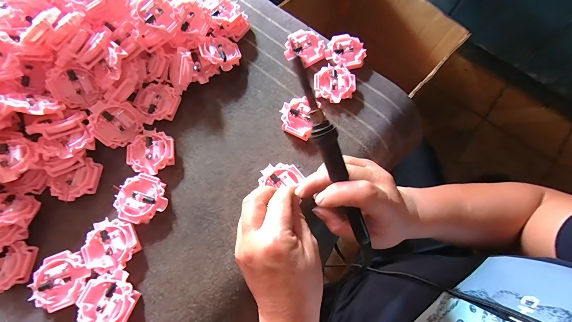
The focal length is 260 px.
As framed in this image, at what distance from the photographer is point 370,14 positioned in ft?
2.497

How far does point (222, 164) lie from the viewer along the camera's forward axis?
31.3 centimetres

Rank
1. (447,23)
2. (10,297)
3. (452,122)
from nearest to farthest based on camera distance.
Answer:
1. (10,297)
2. (447,23)
3. (452,122)

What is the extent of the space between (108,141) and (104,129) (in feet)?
0.047

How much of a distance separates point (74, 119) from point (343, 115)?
0.316 m

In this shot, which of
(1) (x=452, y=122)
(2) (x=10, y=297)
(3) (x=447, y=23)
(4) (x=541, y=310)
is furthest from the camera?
(1) (x=452, y=122)

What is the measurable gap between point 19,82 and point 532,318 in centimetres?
55.1

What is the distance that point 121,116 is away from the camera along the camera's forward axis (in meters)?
0.305

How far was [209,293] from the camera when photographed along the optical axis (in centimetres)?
26.7

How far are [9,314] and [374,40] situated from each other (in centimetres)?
95.7

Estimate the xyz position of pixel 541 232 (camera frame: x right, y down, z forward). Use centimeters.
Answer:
(28.3, 7.9, 28.7)

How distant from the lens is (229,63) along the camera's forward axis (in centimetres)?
33.8

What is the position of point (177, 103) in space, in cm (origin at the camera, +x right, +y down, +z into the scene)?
(-13.9, -7.4, 33.0)

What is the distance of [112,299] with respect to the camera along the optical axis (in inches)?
10.01

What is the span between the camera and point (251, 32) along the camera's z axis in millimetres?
380

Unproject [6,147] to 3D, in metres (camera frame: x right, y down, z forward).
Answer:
(-0.300, -0.014, 0.278)

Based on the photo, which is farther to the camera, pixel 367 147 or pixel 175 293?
pixel 367 147

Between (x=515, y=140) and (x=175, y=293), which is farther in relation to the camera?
(x=515, y=140)

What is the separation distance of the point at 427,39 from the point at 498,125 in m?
0.708

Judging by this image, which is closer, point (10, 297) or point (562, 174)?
point (10, 297)

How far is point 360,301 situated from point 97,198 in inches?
14.90

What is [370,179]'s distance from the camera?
0.771 feet

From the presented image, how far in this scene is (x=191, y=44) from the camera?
1.130ft
